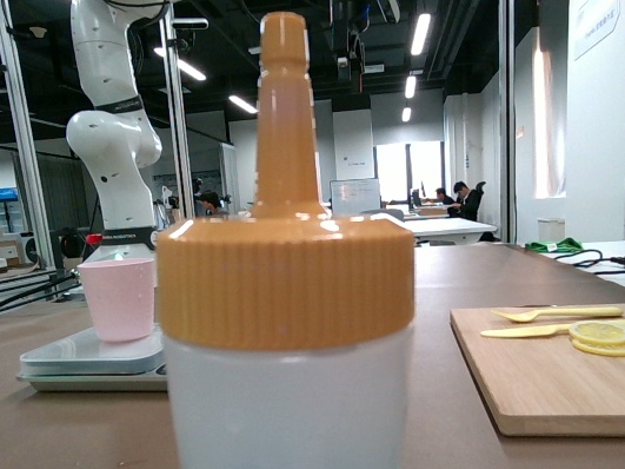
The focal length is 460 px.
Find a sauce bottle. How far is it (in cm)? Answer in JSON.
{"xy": [286, 354], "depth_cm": 7.6}
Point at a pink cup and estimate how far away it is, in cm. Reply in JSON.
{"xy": [118, 297], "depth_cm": 47.0}
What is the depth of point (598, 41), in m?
2.896
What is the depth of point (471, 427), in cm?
33.4
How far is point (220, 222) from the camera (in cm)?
8.0
